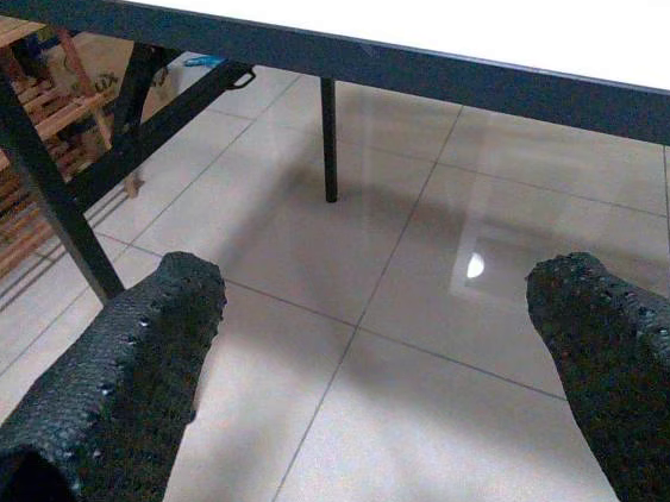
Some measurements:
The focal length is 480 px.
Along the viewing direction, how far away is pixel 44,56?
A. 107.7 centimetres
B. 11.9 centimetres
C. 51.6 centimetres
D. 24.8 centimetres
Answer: A. 107.7 centimetres
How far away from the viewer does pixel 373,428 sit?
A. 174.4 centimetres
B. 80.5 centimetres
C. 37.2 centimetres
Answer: B. 80.5 centimetres
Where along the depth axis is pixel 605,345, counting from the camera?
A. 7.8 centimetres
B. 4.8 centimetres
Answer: A. 7.8 centimetres
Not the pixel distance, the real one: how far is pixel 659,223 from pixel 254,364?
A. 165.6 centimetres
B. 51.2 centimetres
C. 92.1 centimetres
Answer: C. 92.1 centimetres
